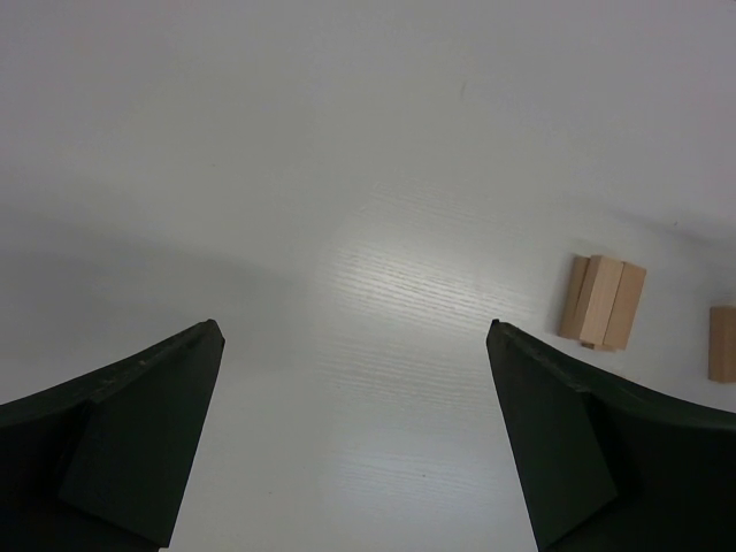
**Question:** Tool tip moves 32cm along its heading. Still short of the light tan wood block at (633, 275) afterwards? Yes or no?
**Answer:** No

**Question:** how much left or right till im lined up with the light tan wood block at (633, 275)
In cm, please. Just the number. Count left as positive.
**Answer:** -23.6

